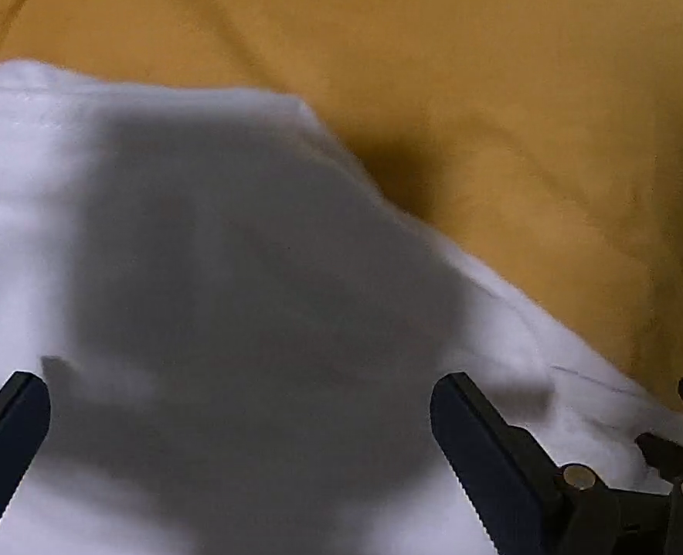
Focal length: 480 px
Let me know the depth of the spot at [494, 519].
8.3 cm.
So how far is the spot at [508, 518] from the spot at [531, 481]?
1.0 cm.
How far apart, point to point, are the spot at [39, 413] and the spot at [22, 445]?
1.1 cm.
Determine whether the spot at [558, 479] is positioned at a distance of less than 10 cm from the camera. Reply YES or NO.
YES.
